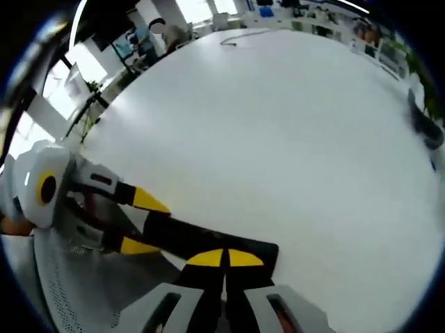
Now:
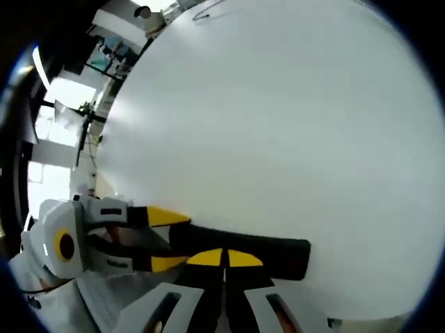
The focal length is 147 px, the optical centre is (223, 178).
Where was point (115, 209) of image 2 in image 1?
[106, 178]
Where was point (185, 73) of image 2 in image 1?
[198, 88]
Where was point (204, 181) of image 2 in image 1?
[191, 181]
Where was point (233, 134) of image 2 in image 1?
[226, 148]
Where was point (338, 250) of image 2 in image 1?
[304, 258]
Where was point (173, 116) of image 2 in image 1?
[176, 121]
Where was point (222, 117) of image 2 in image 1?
[220, 133]
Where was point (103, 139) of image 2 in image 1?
[100, 121]
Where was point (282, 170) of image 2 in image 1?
[261, 183]
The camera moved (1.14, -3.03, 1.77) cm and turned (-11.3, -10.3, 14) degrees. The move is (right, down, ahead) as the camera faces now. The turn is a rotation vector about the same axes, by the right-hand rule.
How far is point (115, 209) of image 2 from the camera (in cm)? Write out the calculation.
Match in image 1: (106, 178)
Lens distortion: too large to triangulate
Depth by eye ≈ 11.1 cm
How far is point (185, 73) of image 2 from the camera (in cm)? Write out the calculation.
Match in image 1: (198, 88)
Lens distortion: too large to triangulate
Depth by eye ≈ 22.4 cm
